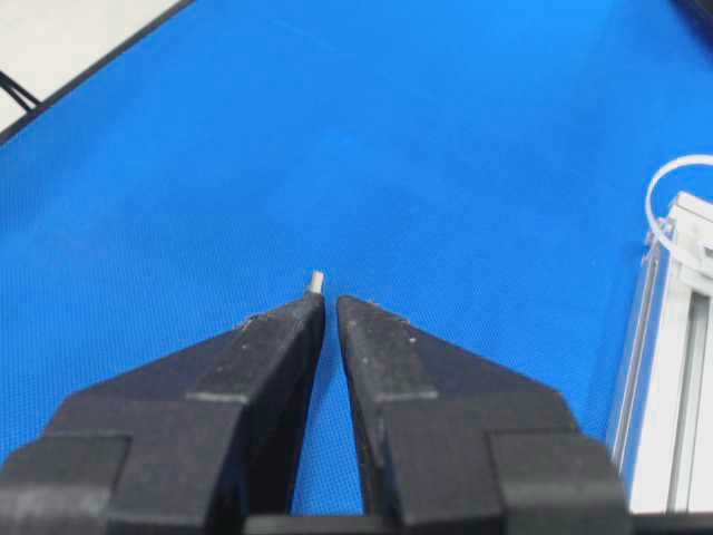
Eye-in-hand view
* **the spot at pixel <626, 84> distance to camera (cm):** 41.0
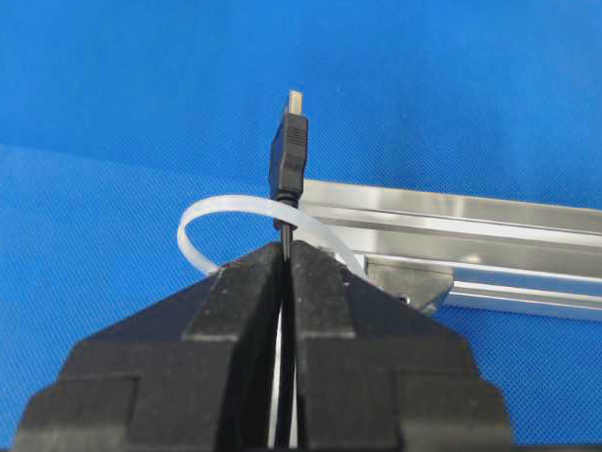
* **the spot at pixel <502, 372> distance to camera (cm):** 20.7
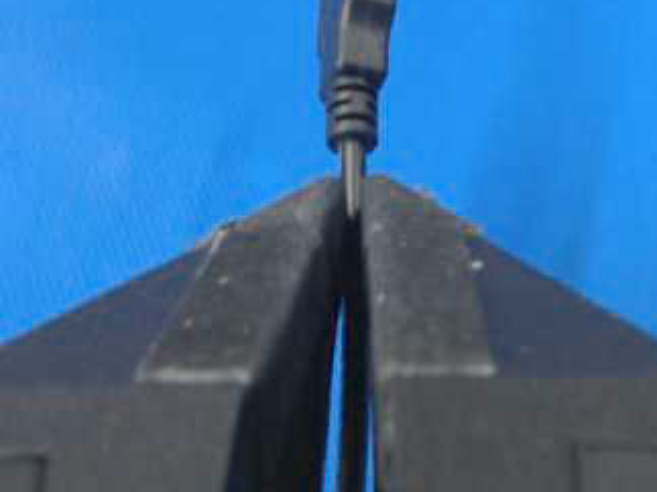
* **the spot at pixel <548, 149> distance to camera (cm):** 22.4
